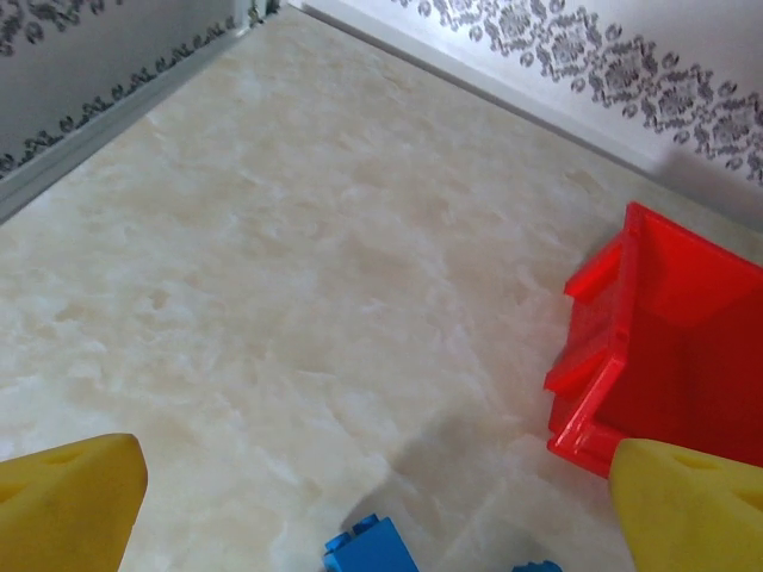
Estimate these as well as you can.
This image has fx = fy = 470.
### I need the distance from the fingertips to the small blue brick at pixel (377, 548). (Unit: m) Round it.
0.15

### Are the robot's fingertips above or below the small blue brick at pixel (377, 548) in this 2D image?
above

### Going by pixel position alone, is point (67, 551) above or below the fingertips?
below

